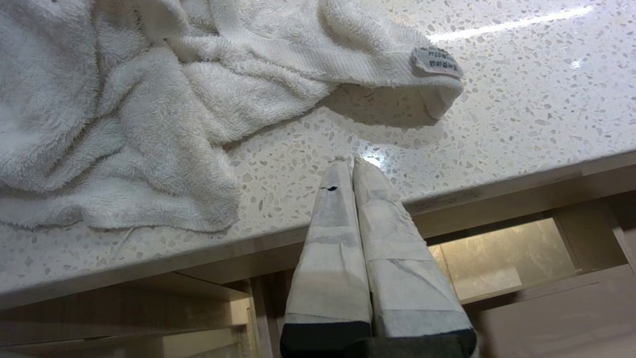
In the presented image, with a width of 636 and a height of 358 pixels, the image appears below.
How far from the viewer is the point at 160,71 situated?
0.561 feet

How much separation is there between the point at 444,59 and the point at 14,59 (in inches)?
7.77

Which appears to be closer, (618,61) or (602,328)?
(618,61)

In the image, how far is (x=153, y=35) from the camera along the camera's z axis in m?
0.18

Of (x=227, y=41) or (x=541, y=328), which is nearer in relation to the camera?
(x=227, y=41)

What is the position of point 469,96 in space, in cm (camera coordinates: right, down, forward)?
(8.9, -4.8, 20.7)

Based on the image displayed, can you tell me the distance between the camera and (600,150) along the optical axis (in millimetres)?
193

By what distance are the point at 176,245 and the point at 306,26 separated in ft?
0.44

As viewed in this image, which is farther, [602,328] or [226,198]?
[602,328]

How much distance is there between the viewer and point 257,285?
1.933 feet

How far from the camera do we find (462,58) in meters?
0.22

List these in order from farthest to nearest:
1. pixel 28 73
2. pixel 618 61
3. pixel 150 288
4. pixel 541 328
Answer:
pixel 541 328 → pixel 150 288 → pixel 618 61 → pixel 28 73

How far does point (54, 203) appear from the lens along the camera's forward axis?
172 mm

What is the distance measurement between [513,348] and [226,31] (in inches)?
30.26

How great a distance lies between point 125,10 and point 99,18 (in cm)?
1.2

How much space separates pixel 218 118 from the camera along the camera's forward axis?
0.603 feet

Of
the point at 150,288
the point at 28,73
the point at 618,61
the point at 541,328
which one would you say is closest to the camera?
the point at 28,73

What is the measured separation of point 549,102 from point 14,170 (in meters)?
0.28

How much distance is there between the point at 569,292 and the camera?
71.6cm

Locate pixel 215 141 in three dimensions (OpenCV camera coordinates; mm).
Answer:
(-53, -19, 183)

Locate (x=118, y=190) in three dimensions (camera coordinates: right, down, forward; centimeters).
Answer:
(-10.2, 0.6, 18.0)

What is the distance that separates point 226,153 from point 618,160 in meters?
0.23

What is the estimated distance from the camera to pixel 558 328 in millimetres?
691
